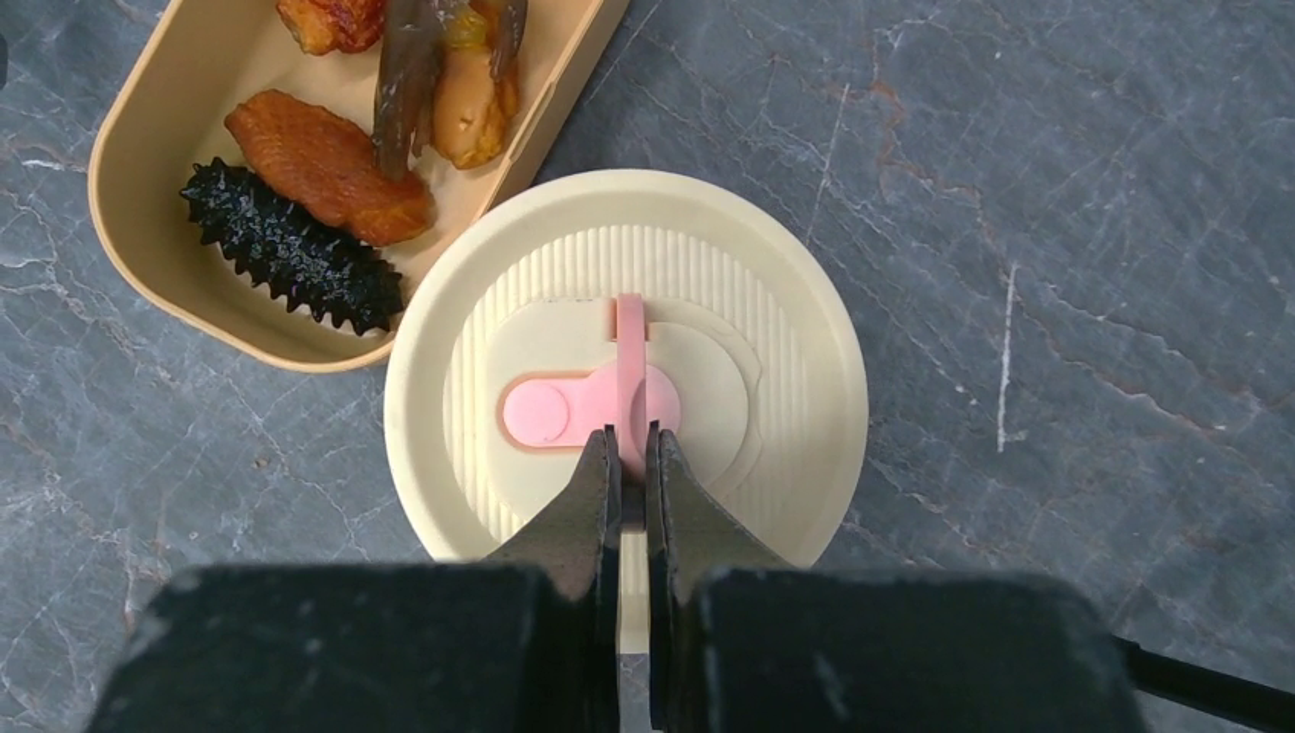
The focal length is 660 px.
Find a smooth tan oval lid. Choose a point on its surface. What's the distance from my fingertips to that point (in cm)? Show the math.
Where the fingertips would meet: at (637, 443), depth ~ 15.0 cm
Smooth tan oval lid: at (645, 235), depth ~ 16.6 cm
Forward = object depth - fingertip depth = 16.6 - 15.0 = 1.6 cm
Right of the fingertips ~ 0.2 cm
Down from the fingertips ~ -5.0 cm
Total distance = sqrt(forward**2 + right**2 + down**2) = sqrt(1.6**2 + 0.2**2 + (-5.0)**2) = 5.3 cm
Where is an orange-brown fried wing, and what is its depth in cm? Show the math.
Pixel: (307, 148)
Edges: (238, 107), (426, 230)
Apparent size = sqrt((426 - 238)**2 + (230 - 107)**2) = 225 px
Physical size ~ 6.7 cm
Depth = focal length * physical size / apparent size = 660 * 6.7 / 225 = 19.7 cm
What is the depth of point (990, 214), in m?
0.240
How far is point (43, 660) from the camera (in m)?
0.222
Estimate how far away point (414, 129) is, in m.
0.204
